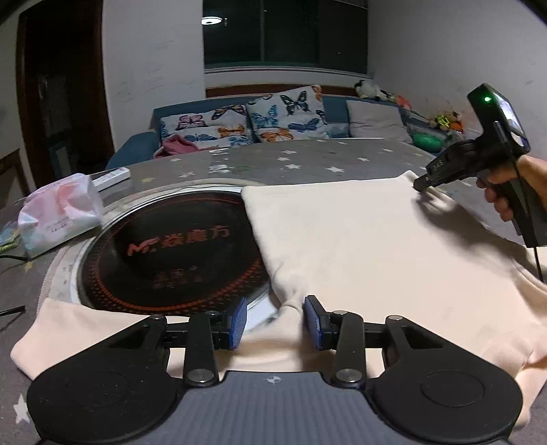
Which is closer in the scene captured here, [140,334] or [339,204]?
[140,334]

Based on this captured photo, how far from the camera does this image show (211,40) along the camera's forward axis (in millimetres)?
1885

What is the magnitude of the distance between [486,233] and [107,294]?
0.420 meters

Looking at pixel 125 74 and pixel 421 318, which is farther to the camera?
pixel 125 74

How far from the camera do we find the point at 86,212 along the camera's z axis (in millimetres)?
242

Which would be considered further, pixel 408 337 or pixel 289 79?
pixel 289 79

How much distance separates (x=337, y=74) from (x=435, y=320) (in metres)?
2.878

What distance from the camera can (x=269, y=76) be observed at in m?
2.056

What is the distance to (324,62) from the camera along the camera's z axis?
2.364 metres

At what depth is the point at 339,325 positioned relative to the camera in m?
0.102

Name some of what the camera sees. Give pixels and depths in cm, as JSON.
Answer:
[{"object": "tissue pack", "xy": [60, 212], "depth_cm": 22.0}, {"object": "cream garment", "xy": [375, 246], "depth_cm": 21.9}, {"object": "round black cooktop", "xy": [171, 254], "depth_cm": 23.1}, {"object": "white remote", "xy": [111, 177], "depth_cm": 37.6}]

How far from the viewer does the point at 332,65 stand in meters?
2.412

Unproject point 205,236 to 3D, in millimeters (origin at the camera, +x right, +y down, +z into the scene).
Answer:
(-71, -4, 254)

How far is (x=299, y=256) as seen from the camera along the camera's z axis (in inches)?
8.35

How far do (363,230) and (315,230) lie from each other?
0.048 meters

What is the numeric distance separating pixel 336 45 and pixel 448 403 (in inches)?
129.64

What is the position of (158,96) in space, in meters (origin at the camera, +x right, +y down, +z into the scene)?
(-0.862, -1.072, 1.515)

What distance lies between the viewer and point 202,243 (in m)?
0.246
